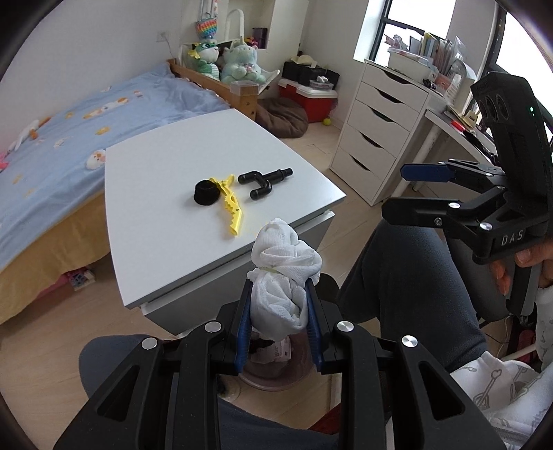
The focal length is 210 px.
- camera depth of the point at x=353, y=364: 57 mm.
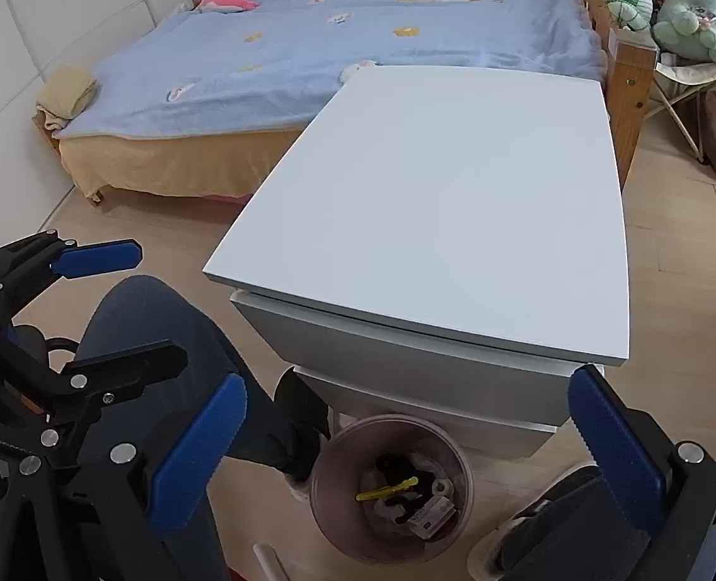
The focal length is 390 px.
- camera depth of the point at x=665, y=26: 636 mm.
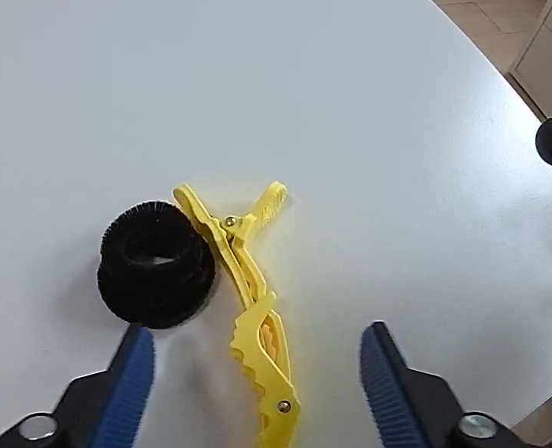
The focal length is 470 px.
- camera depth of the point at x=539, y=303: 158 mm.
